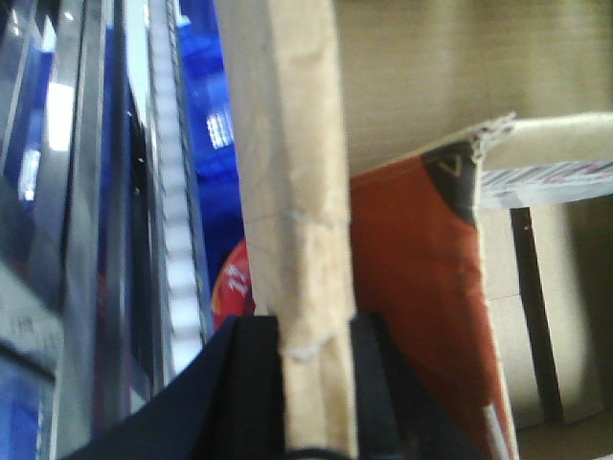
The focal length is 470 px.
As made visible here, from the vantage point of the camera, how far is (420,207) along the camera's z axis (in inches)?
4.57

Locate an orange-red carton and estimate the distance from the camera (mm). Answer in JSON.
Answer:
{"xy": [412, 287], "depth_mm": 129}

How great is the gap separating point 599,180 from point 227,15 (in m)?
0.157

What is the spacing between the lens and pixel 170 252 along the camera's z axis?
0.410 meters

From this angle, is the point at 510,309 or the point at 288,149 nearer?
the point at 288,149

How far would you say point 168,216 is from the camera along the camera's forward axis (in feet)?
1.390

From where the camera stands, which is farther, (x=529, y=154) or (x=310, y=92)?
(x=529, y=154)

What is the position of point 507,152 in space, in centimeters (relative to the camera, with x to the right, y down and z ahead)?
(4.9, -1.3, 11.1)

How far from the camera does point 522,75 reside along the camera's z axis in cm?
30.5

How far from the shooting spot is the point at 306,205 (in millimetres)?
77

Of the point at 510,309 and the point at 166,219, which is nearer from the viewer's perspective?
the point at 510,309

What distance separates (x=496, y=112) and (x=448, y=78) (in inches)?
1.45

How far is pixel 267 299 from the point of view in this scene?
107mm

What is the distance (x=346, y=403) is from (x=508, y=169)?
8.3 centimetres

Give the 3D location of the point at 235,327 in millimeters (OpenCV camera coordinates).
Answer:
(-13, 25, 99)

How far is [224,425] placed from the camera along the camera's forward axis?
7.7cm

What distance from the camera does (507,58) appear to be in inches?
11.98

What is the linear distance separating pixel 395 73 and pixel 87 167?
0.280 metres
